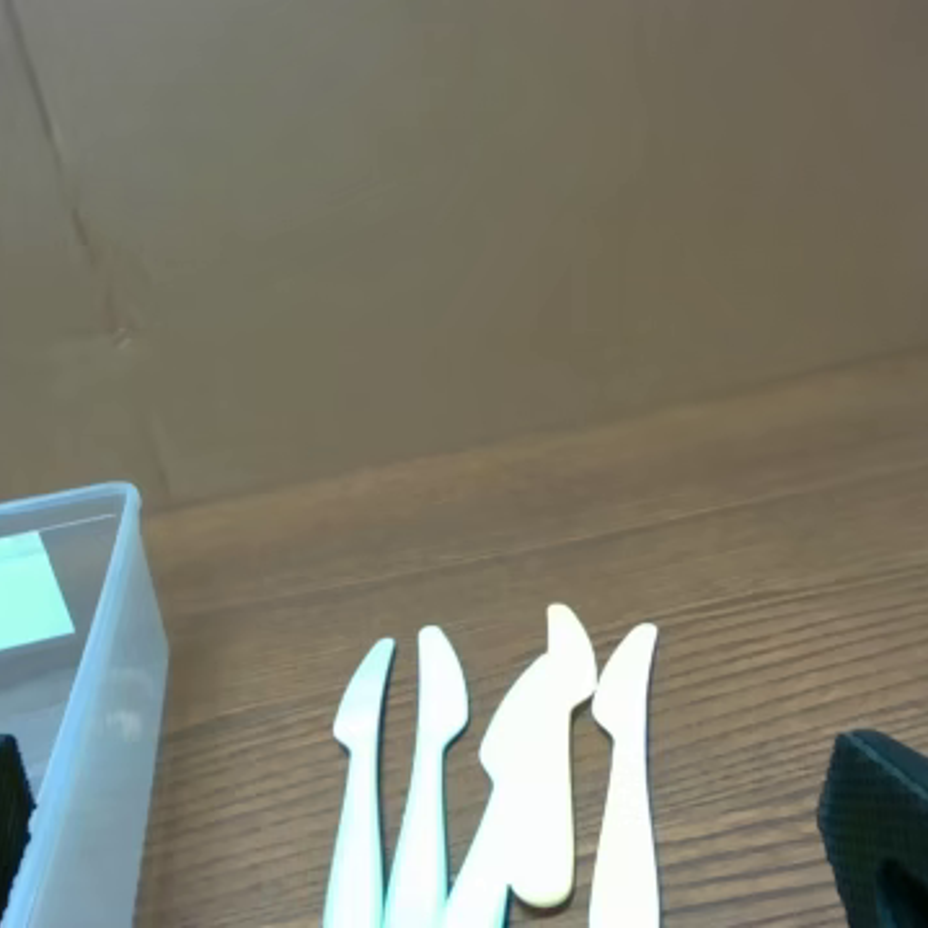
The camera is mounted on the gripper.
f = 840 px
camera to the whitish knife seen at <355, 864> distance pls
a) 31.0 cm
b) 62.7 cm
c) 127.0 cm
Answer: a
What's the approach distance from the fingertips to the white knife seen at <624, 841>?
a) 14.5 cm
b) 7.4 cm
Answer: a
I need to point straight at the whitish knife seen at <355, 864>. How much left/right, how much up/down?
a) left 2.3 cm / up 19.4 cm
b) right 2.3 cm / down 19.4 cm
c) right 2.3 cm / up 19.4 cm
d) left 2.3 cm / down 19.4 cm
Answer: d
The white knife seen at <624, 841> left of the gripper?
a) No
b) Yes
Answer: a
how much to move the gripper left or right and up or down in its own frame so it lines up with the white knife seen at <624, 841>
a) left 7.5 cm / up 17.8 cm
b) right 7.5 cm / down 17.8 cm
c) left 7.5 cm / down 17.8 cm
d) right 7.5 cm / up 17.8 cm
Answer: b
